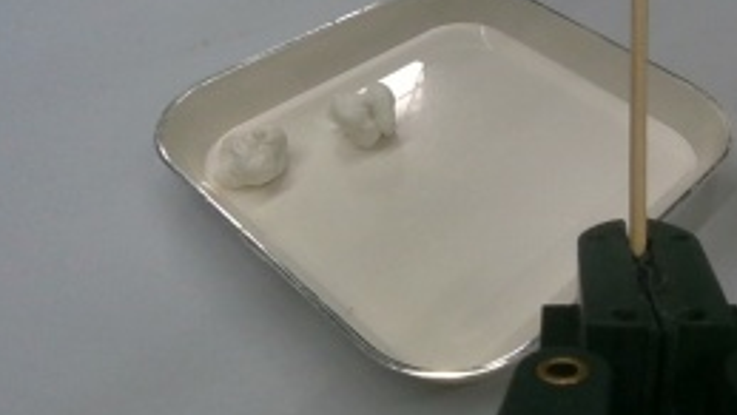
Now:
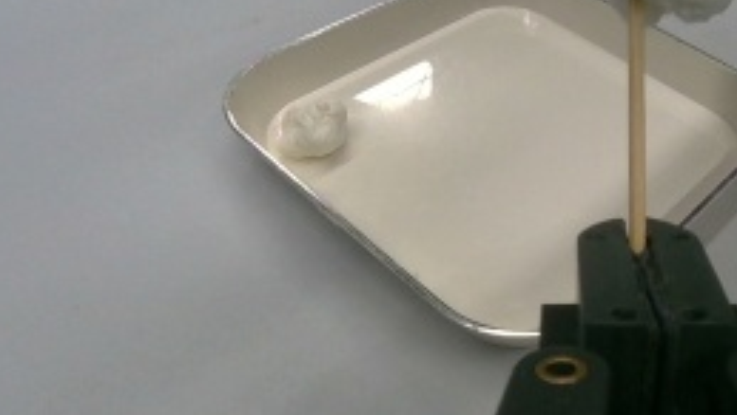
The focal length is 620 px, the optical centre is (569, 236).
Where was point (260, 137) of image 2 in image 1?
[192, 168]
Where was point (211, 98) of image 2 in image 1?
[148, 125]
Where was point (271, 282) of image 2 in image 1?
[198, 323]
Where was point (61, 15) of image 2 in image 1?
out of view
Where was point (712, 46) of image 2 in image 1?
[676, 60]
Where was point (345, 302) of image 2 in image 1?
[275, 343]
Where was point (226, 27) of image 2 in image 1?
[169, 50]
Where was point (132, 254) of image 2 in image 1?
[50, 296]
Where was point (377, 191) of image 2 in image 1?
[315, 222]
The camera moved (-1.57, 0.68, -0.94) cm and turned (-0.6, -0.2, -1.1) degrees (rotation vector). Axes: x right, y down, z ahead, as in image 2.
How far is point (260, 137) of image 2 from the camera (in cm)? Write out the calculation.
Same point in image 1: (192, 168)
Lens distortion: small
Corrected for the turn = (192, 168) rotated by (0.6, 0.2, 1.1) degrees = (196, 154)
Shift in x = 196 - 260 = -64 px
Pixels from centre = 196 - 569 = -373 px
Depth = (focal length × move right - pixels from centre × move ahead) / shift = (620 × (-1.57) - (-373) × (-0.94)) / (-64) = (-973.4 - 350.62) / (-64) = -1324.02 / (-64) = 20.7 cm
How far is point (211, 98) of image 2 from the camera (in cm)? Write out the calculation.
Same point in image 1: (148, 125)
Lens distortion: small
Corrected for the turn = (148, 125) rotated by (0.6, 0.2, 1.1) degrees = (153, 111)
Shift in x = 153 - 211 = -58 px
Pixels from centre = 153 - 569 = -416 px
Depth = (focal length × move right - pixels from centre × move ahead) / shift = (620 × (-1.57) - (-416) × (-0.94)) / (-58) = (-973.4 - 391.04) / (-58) = -1364.44 / (-58) = 23.5 cm
